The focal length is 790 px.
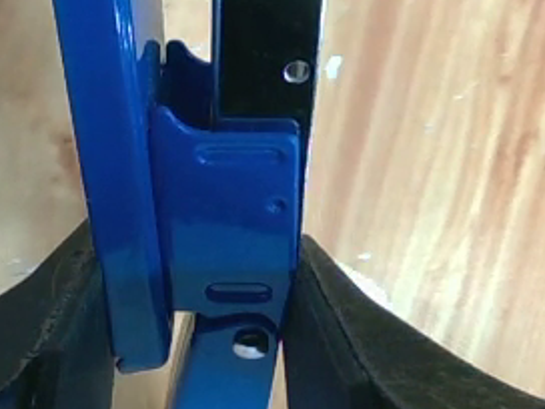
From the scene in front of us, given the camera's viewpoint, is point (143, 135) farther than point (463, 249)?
No

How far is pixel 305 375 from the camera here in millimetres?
111

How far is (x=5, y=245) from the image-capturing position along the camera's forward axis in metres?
0.177

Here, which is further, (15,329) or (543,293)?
(543,293)

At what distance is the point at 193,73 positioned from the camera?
0.374 ft

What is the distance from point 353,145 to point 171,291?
107 millimetres

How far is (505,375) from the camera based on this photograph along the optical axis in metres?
0.297

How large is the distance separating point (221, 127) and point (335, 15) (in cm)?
10.1

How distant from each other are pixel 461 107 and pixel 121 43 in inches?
6.25

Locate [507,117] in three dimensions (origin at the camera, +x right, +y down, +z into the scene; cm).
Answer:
(7.2, -2.7, 24.6)

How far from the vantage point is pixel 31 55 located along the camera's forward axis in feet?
0.536

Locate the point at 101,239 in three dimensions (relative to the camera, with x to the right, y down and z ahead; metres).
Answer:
(-0.025, 0.005, 0.112)

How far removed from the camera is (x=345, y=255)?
0.233 meters

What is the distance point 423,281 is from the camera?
255 millimetres

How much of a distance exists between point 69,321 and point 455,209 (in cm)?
17.6

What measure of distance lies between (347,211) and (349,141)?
2.1 cm

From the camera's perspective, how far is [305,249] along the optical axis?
5.06 inches

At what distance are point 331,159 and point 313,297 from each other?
0.369 ft

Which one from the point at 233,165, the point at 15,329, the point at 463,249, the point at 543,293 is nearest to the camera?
the point at 15,329

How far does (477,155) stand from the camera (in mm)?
245

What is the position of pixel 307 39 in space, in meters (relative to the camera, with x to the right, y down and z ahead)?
(0.004, -0.022, 0.102)

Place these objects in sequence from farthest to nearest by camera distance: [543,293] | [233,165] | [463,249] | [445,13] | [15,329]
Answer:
[543,293] → [463,249] → [445,13] → [233,165] → [15,329]

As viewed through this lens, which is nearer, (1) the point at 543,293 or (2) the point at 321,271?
(2) the point at 321,271
